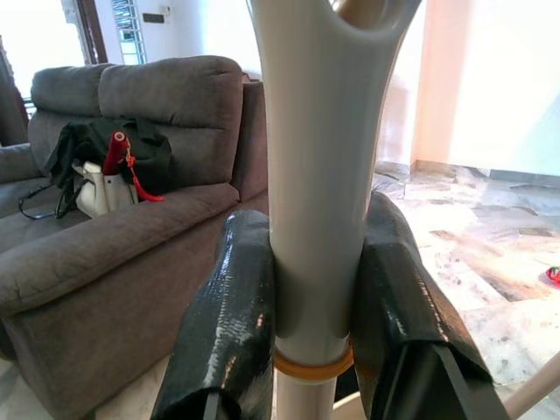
point [44, 229] camera depth ... 100.5 centimeters
point [1, 234] range from camera ... 99.2 centimeters
depth of point [486, 280] ... 137.4 centimeters
shallower of point [494, 284] and point [156, 228] ... point [156, 228]
estimated 3D distance, point [486, 280] to point [44, 229] ... 152.3 centimeters
lens-to-point [538, 395] distance ... 31.8 centimeters
